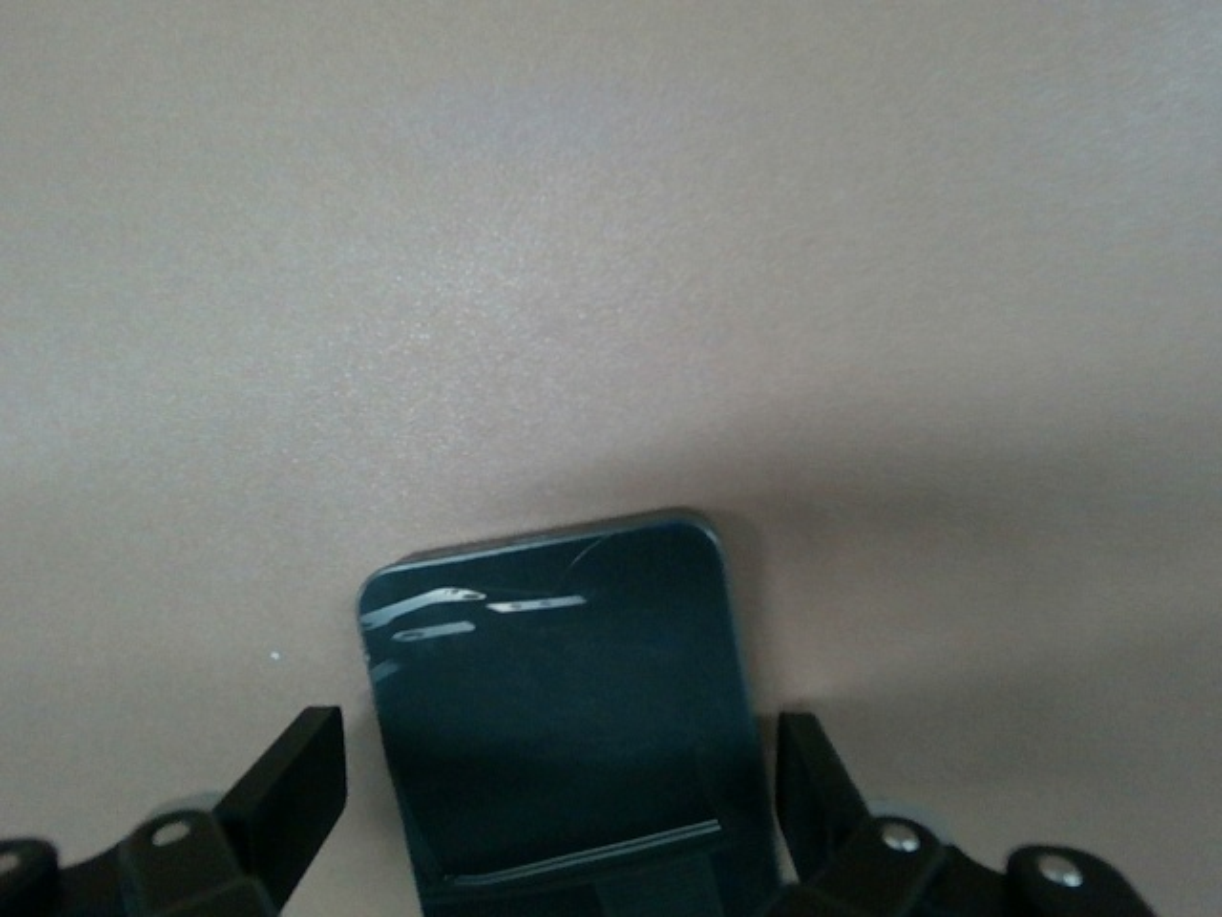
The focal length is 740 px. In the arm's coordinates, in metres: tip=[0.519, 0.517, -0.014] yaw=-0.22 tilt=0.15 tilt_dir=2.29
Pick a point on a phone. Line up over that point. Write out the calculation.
Phone: at (564, 707)
Spot straight below the gripper: (567, 730)
Gap right in the picture: about 0.004 m
Gap up in the picture: about 0.013 m
Picture right, in the arm's axes = (cos(yaw), sin(yaw)) = (cos(-0.22), sin(-0.22)) = (0.976, -0.218)
Picture up, in the arm's axes = (-sin(yaw), cos(yaw)) = (0.218, 0.976)
Move = gap right * picture right + gap up * picture up = 0.004 * (0.976, -0.218) + 0.013 * (0.218, 0.976) = (0.007, 0.012) m
Target = tip + move = (0.519, 0.517) + (0.007, 0.012) = (0.526, 0.529) m
Distance to move = sqrt(0.007^2 + 0.012^2) = 0.014 m
Lined up already (within 0.02 m)? 0.014 < 0.02, so yes
